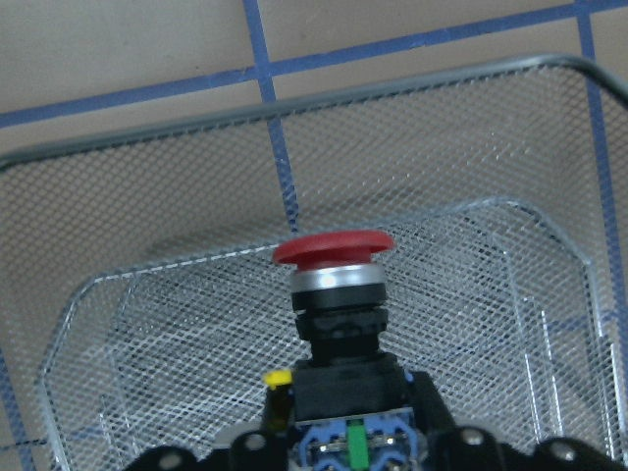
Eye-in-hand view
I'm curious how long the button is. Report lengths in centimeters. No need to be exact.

4 centimeters or so.

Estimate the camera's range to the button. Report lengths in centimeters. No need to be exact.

The depth is 16 centimeters.

